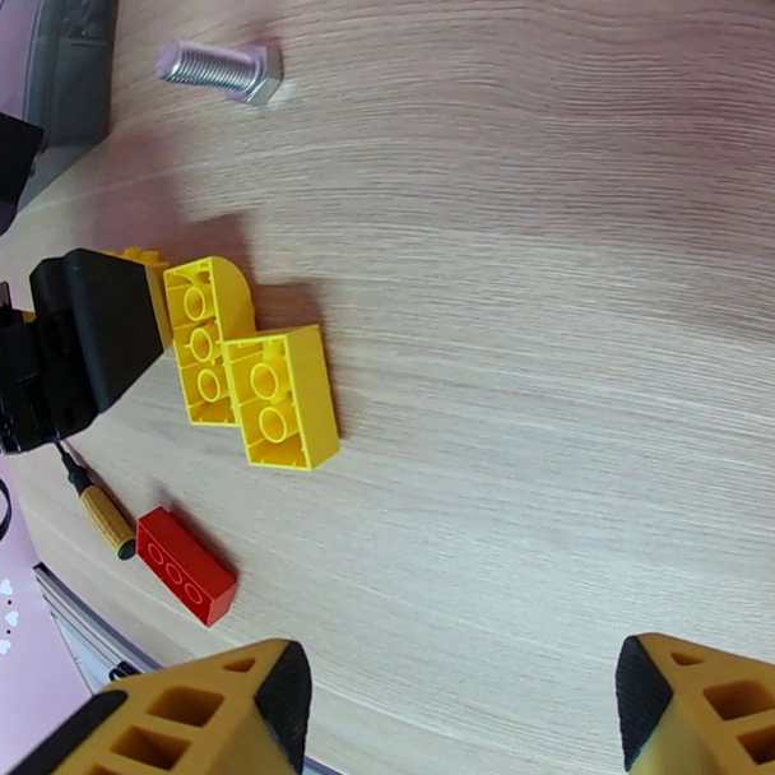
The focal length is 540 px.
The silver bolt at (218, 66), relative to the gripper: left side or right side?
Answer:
Left.
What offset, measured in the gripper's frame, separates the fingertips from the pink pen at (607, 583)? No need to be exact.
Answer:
I don't see a pink pen.
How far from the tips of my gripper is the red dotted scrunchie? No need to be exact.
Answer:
I'd need a view that shows the red dotted scrunchie, and this one doesn't.
